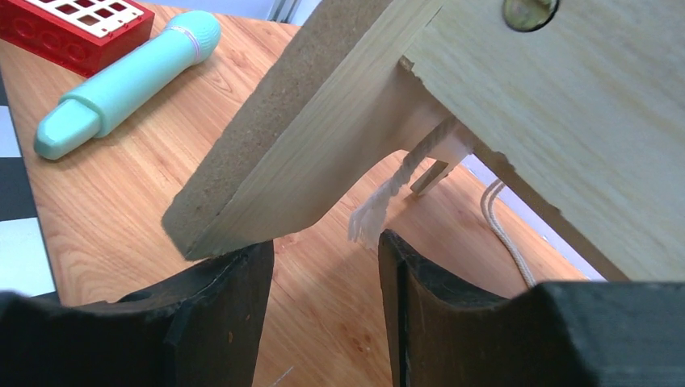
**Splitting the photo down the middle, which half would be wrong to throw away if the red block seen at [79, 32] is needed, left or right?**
left

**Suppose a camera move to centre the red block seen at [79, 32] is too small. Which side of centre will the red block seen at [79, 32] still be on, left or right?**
left

